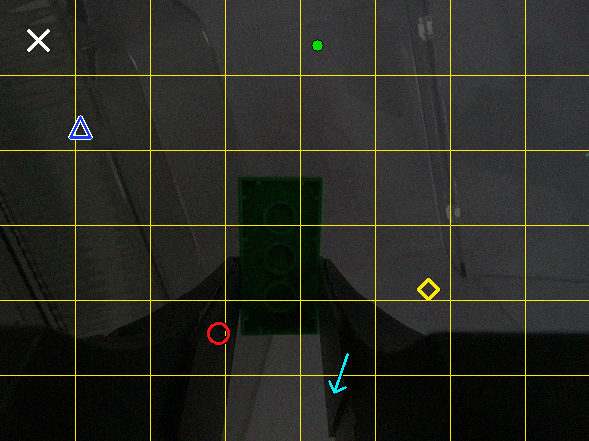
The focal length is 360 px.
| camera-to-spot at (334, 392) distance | 0.09m |
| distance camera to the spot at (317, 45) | 0.27m |
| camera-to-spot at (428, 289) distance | 0.33m |
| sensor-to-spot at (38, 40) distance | 0.22m |
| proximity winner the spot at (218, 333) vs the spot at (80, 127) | The spot at (218, 333) |
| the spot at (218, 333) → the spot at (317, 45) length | 0.24m |
